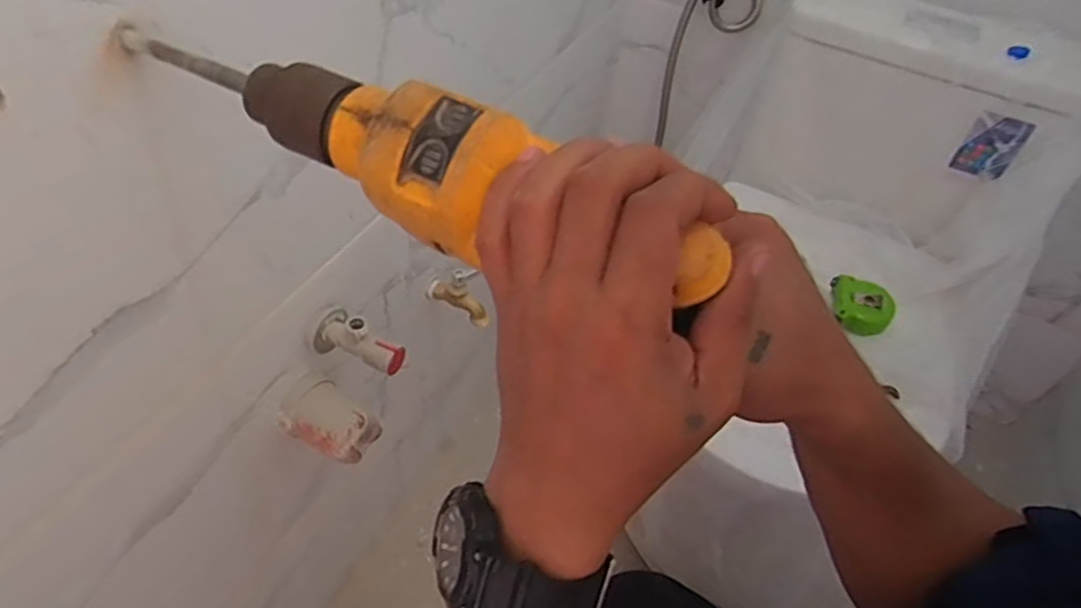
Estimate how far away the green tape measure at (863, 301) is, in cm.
79.4
